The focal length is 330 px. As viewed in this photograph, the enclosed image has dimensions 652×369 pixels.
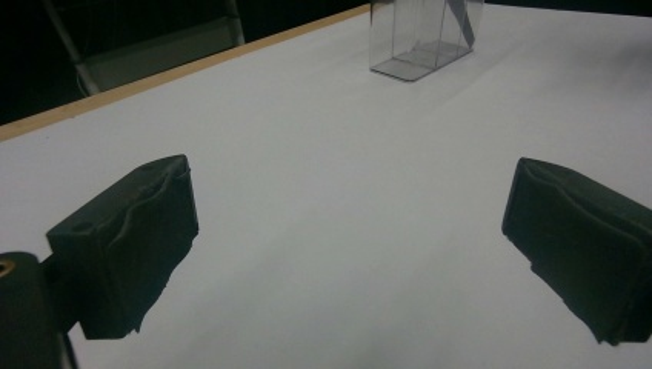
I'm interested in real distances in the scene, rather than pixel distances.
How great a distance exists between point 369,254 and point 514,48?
0.36 m

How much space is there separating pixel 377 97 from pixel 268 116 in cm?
10.7

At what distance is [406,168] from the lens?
242 mm

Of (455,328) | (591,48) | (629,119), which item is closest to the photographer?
(455,328)

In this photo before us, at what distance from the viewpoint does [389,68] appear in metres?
0.36

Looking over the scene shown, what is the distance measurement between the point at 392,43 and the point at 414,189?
195mm

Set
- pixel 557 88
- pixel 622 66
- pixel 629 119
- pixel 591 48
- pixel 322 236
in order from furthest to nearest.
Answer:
pixel 591 48, pixel 622 66, pixel 557 88, pixel 629 119, pixel 322 236

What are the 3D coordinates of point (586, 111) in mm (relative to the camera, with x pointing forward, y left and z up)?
(286, -225, 63)

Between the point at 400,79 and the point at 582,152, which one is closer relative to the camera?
the point at 582,152

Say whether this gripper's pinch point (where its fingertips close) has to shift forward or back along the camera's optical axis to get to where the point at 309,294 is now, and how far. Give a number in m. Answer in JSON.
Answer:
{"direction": "forward", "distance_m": 0.059}

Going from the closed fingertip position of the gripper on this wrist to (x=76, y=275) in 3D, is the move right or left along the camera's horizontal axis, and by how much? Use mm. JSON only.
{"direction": "left", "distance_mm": 57}

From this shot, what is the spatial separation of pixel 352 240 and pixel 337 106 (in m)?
0.16

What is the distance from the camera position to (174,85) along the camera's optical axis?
38.1cm

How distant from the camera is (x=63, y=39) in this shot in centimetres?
128.0

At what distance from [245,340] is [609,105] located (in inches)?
13.69

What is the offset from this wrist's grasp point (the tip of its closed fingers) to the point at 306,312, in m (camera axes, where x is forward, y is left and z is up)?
(0.051, 0.019, -0.061)

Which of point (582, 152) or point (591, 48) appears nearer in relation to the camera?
point (582, 152)

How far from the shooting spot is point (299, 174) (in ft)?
0.80

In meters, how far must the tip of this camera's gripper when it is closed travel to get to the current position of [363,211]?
0.10

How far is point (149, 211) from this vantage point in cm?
7.3

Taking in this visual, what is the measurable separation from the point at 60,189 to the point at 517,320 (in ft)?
1.01

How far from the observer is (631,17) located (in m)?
0.46

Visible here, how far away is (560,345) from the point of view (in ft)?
0.47

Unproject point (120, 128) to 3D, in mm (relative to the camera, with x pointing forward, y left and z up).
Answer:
(312, 193, 53)

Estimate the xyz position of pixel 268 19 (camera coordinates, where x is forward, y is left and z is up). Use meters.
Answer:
(1.650, 0.287, 0.822)

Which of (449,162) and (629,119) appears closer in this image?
(449,162)

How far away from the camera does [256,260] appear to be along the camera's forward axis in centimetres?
18.8
